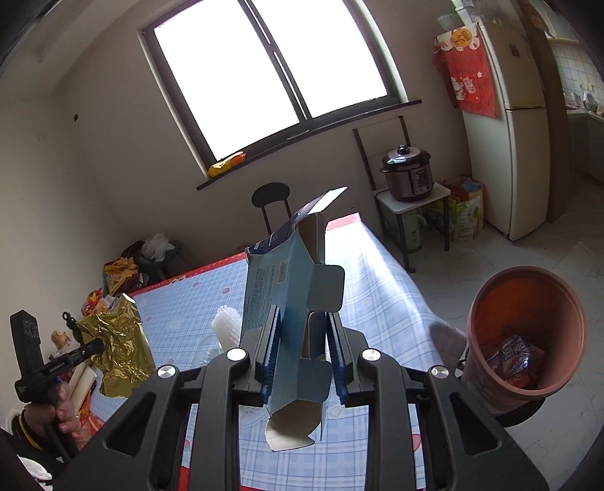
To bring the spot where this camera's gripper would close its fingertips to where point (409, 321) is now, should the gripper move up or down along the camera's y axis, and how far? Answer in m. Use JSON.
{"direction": "down", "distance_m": 0.060}

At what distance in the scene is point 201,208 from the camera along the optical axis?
56.90 inches

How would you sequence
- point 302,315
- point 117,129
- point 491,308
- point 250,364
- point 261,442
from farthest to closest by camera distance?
point 117,129 → point 491,308 → point 261,442 → point 302,315 → point 250,364

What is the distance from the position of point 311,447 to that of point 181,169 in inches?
61.01

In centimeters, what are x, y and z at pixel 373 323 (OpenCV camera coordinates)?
(11.2, 11.1, 33.6)

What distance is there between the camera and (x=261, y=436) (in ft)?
0.835

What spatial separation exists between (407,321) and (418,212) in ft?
4.168

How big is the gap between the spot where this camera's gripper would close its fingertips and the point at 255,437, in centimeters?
27.4

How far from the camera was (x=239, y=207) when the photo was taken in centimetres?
146.9

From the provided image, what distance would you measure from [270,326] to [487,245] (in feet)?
5.414

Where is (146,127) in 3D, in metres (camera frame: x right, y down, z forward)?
(-1.009, -0.815, 1.115)

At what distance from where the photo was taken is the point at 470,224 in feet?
4.047

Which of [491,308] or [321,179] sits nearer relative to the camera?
[491,308]

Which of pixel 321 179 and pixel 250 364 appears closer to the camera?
pixel 250 364

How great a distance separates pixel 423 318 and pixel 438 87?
1.641 meters

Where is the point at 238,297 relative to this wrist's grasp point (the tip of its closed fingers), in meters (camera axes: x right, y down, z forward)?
(-0.158, 0.079, 0.435)

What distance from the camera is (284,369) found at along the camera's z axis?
105mm

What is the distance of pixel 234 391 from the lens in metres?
0.062

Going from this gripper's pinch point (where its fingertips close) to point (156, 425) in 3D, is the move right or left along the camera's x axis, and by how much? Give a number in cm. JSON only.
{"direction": "left", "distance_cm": 3.9}

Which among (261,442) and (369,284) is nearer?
(261,442)

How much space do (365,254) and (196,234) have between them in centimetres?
137.4

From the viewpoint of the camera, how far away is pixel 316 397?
9.2 cm

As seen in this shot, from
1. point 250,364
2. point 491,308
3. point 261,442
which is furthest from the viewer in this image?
point 491,308

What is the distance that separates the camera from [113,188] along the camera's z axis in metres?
1.278

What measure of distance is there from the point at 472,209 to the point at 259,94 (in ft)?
5.123

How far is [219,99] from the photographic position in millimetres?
1215

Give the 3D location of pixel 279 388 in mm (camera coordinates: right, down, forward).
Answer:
(-11, 71, 105)
